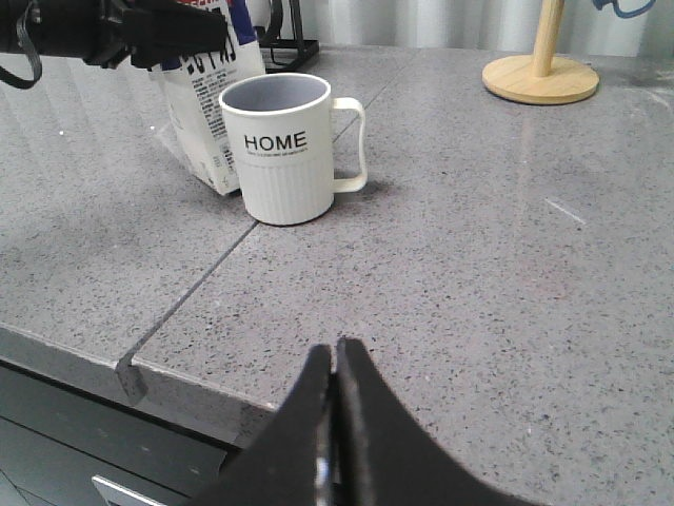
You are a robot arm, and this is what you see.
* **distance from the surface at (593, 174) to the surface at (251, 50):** 30.2 cm
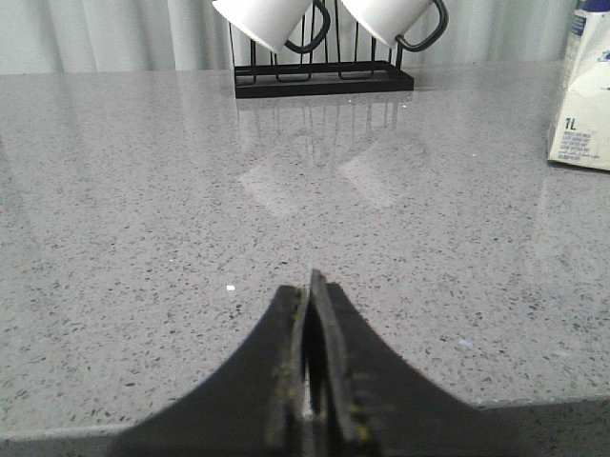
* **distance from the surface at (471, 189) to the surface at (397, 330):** 16.5 cm
